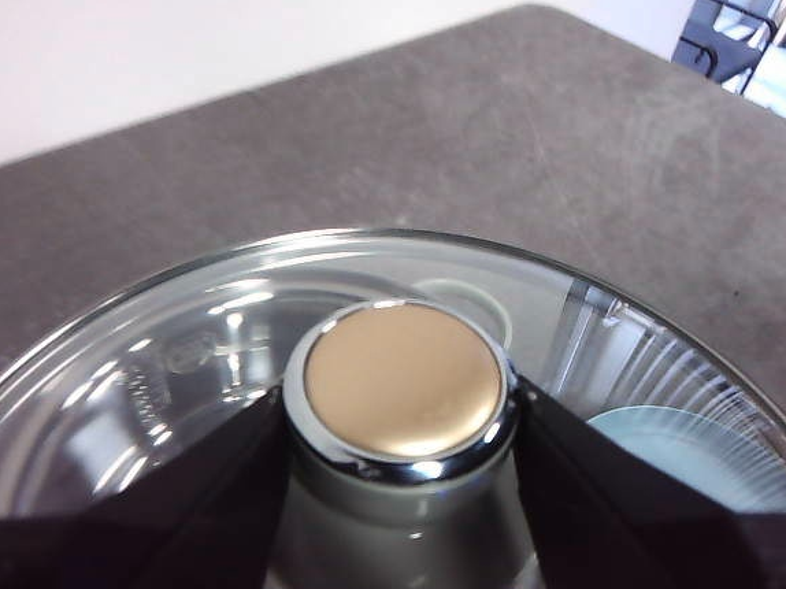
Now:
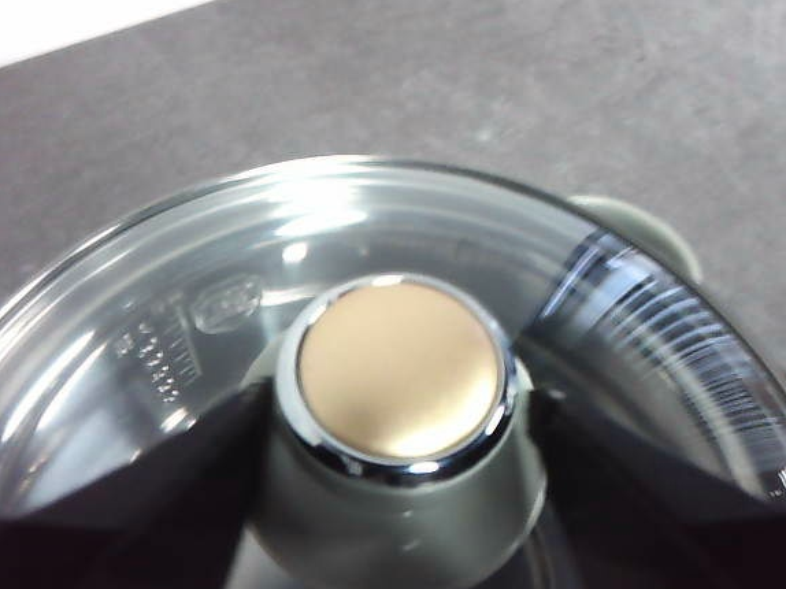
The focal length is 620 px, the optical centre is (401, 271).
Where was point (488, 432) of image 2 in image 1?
moved
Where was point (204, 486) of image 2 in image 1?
on the gripper
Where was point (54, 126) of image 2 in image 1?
[51, 212]
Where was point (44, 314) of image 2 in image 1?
[70, 351]
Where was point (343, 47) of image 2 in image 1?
[291, 148]
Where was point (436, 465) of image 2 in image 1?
moved
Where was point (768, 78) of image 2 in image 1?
[631, 176]
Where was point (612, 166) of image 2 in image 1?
hidden
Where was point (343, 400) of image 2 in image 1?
moved
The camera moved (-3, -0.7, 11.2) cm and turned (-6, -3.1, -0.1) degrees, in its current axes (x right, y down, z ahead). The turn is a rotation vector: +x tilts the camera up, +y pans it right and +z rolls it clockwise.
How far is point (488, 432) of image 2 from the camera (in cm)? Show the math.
Match in image 1: it moved, so can't triangulate
Depth by eye: about 11.0 cm
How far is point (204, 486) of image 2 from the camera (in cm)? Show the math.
Match in image 1: it moves with the camera, so can't triangulate
Depth by eye: about 9.7 cm
